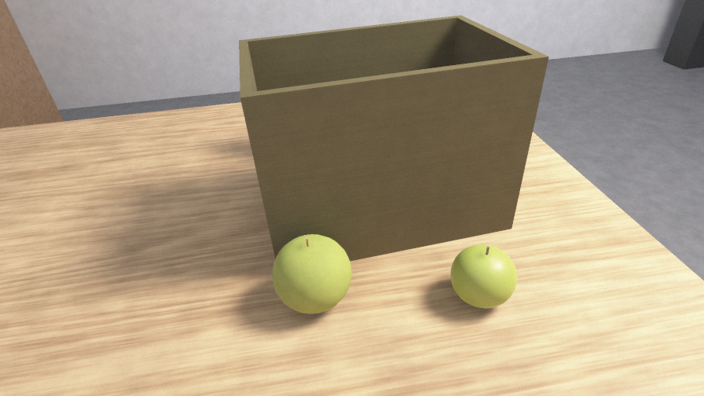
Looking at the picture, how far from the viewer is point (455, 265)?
16.91 inches

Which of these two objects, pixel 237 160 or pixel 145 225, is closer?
pixel 145 225

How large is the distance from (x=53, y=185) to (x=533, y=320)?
2.434 ft

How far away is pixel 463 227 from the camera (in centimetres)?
51.8

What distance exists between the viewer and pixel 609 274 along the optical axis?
1.533 feet

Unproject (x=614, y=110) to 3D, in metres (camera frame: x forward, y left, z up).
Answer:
(2.187, -1.374, 0.458)

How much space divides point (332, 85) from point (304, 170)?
0.297 ft

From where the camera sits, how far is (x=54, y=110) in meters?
1.987

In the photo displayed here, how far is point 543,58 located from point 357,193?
0.753 feet

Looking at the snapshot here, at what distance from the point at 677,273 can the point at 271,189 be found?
0.453 metres

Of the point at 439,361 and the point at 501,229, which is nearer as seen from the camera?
the point at 439,361

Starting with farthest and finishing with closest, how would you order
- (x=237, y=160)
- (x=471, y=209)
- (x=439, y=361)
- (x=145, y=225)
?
(x=237, y=160) > (x=145, y=225) > (x=471, y=209) > (x=439, y=361)

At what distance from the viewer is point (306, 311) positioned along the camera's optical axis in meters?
0.417

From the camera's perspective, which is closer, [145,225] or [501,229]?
[501,229]

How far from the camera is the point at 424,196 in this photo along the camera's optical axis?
476 millimetres

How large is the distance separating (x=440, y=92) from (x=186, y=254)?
0.366 metres

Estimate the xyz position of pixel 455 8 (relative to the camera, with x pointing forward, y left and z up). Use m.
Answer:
(2.611, -0.645, 1.184)

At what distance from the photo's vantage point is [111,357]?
1.357ft

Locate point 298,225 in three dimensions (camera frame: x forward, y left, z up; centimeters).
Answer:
(45.9, 5.9, -3.1)

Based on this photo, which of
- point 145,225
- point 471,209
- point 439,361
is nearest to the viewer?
point 439,361

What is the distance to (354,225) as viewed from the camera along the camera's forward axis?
477 mm

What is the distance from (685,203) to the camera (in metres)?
1.526

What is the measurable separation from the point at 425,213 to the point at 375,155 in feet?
0.345
